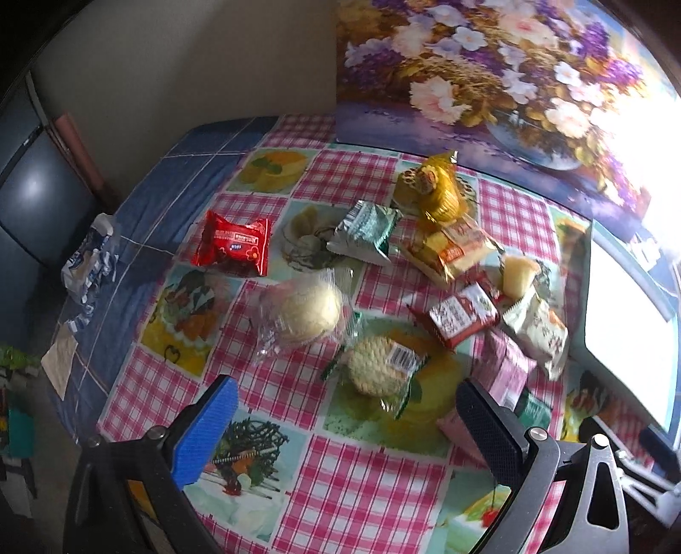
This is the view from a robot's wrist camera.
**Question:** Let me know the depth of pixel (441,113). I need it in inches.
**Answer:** 11.2

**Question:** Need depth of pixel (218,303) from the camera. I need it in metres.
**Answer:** 0.264

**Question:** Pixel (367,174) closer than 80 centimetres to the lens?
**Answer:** Yes

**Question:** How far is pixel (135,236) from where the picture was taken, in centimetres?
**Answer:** 33.1

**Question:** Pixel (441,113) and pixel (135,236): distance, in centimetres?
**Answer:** 52.0

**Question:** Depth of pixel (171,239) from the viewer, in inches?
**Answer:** 12.4

